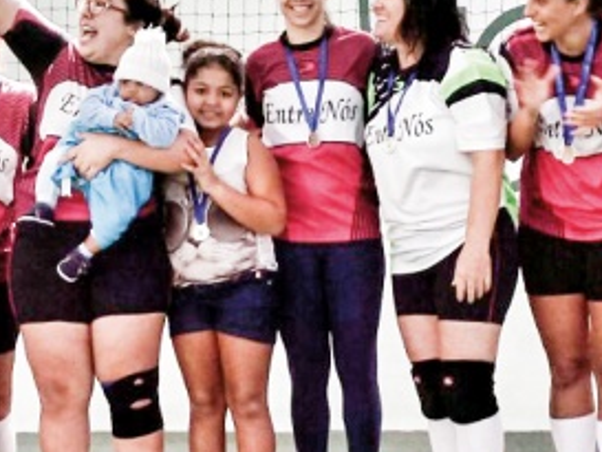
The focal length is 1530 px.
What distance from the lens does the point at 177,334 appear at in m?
3.54

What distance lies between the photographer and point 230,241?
3.53m

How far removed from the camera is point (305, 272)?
11.5ft

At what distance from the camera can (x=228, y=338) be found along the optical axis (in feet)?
11.5

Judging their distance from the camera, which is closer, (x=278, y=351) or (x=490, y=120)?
(x=490, y=120)

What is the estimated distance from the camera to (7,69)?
765 cm

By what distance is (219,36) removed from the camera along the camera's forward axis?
7.64 meters

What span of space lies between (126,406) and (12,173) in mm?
683

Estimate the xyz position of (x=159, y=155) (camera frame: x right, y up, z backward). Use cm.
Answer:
(-32, 16, -342)

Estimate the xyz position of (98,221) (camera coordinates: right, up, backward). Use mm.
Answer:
(-453, 10, -3405)

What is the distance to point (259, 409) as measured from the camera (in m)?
3.52

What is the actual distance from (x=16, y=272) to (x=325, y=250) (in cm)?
71

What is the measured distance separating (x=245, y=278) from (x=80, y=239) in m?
0.39

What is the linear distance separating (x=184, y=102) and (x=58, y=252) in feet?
1.48

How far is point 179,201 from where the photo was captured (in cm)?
358

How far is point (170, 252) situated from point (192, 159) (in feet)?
0.82

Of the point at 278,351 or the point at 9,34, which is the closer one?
the point at 9,34

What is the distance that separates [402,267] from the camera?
350cm

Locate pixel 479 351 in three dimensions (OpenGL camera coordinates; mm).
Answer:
(395, -278, -3422)

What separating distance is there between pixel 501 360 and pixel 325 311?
4338 millimetres
